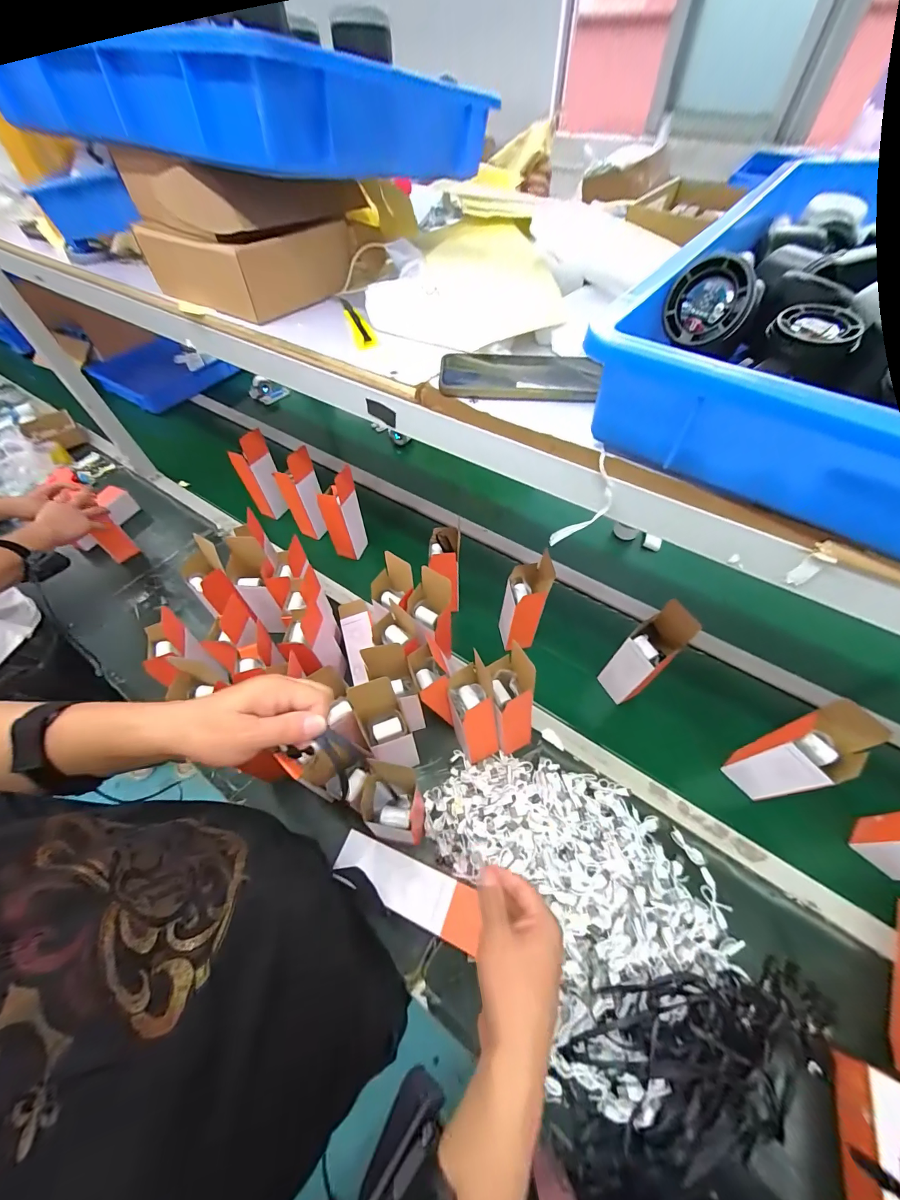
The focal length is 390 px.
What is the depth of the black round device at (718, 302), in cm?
28.4
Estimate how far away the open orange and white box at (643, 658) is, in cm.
67.4
